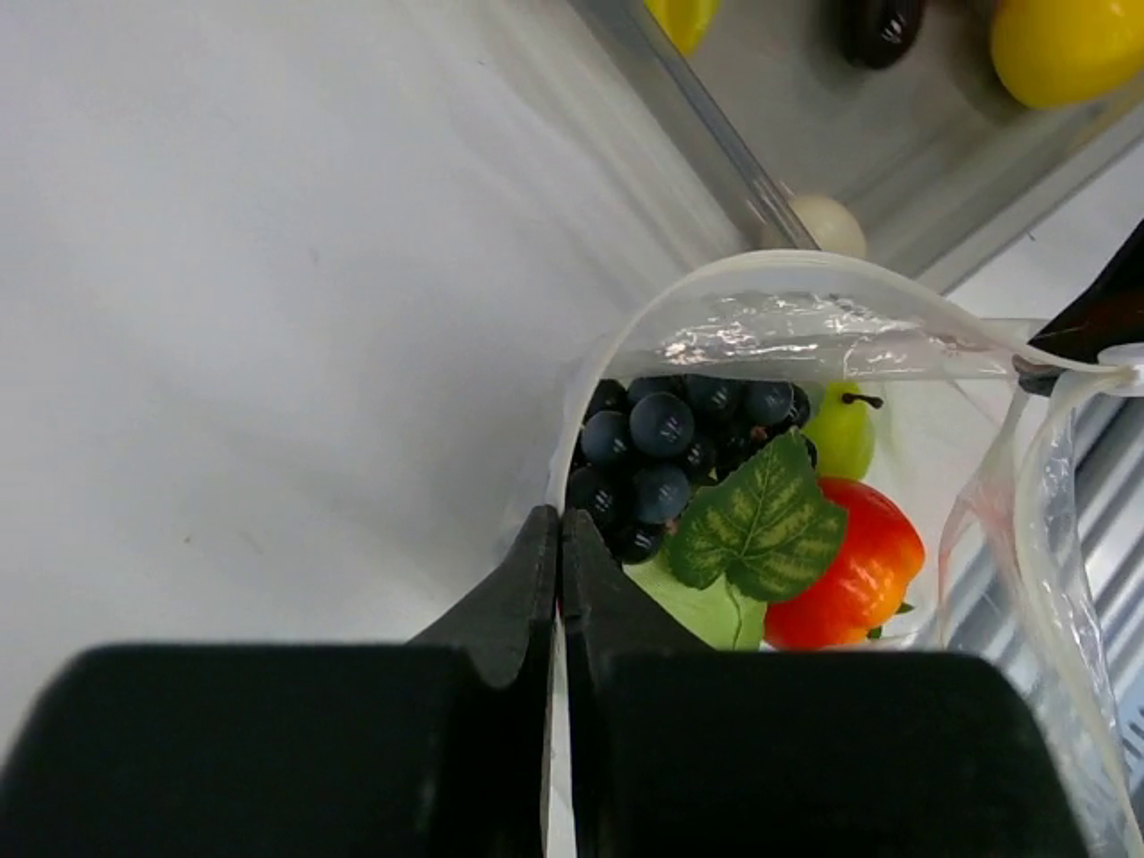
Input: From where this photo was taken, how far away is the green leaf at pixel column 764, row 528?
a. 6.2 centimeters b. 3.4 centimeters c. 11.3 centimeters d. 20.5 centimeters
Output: d.
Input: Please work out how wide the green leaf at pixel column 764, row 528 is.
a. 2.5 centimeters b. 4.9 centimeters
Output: b.
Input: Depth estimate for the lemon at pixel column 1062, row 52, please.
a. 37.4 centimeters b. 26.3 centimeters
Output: a.
